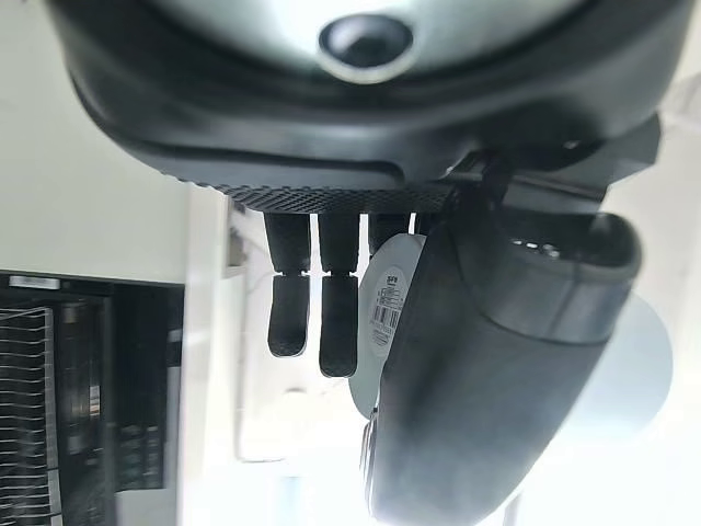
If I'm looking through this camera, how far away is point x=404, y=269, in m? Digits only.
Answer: 0.119
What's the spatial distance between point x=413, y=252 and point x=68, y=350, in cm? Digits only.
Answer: 55.9
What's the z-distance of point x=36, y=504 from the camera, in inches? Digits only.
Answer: 18.1
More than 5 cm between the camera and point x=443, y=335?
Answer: yes
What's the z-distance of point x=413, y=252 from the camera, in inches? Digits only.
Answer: 4.6
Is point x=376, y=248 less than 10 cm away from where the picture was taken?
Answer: no
